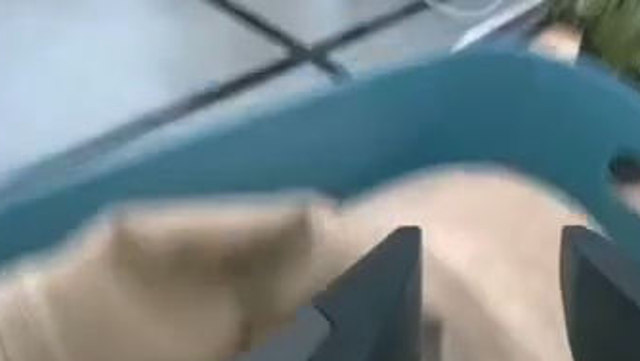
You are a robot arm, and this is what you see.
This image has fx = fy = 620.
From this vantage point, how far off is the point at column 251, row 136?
18.8 centimeters.

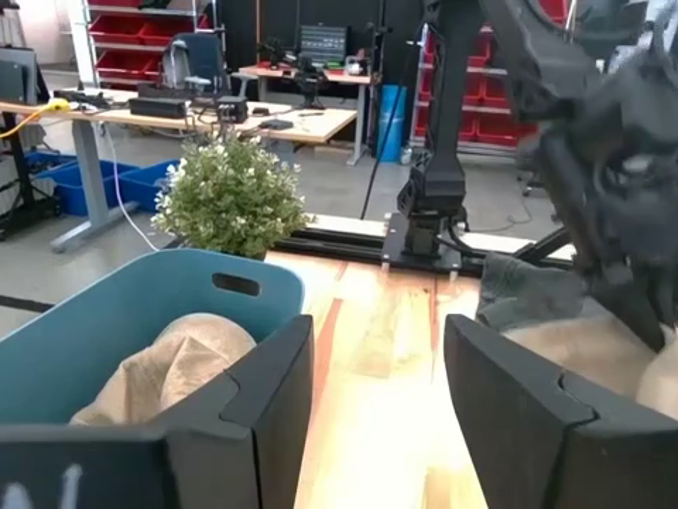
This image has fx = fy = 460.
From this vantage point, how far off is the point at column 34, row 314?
198.2 centimeters.

